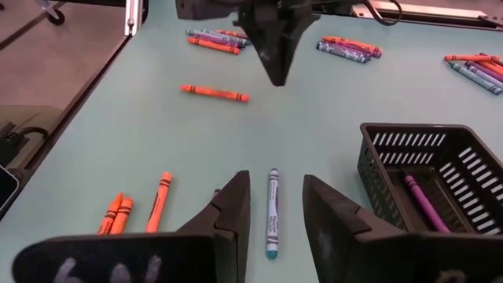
Q: Keeping the purple crayon at pixel 422,200 where it is, which way must the single orange crayon at pixel 215,93 be moved to reach it, right or left?
A: Right
Q: To get to the single orange crayon at pixel 215,93, which way along the depth axis does the blue crayon at pixel 272,211 move, closer to the camera or farther from it?
A: Farther
Q: Would a person carrying the purple crayon at pixel 422,200 over to the blue crayon at pixel 272,211 have to move it toward the right or the left side of the photo?
A: Left
